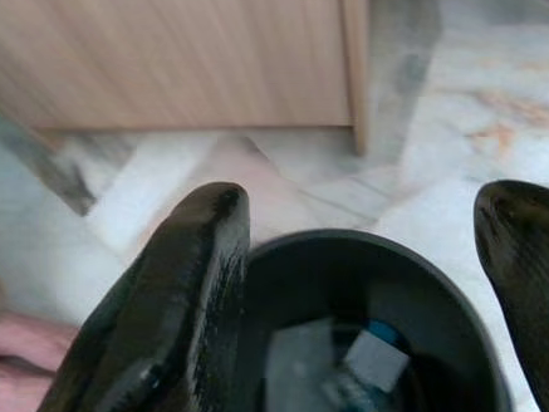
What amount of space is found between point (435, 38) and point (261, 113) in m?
0.373

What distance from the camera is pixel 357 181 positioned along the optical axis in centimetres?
82.4

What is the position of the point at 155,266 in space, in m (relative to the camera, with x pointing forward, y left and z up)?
(0.067, 0.016, -0.008)

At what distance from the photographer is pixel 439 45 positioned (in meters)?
0.886

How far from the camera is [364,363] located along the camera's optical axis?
0.697 metres

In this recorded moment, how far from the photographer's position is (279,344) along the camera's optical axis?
0.699 m

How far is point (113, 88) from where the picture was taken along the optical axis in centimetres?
74.2

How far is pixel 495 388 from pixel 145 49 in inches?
21.34

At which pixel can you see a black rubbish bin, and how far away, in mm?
[366, 397], 677 mm

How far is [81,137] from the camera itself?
960 millimetres

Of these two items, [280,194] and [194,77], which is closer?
[194,77]

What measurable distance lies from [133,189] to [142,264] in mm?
860

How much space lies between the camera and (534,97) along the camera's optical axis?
32.32 inches

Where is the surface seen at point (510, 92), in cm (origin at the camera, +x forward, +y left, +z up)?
(83.2, -39.5, 19.1)

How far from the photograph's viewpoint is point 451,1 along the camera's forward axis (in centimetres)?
91.4

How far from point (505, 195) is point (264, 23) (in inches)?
20.73

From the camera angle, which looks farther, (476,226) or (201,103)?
(201,103)

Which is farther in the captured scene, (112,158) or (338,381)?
(112,158)
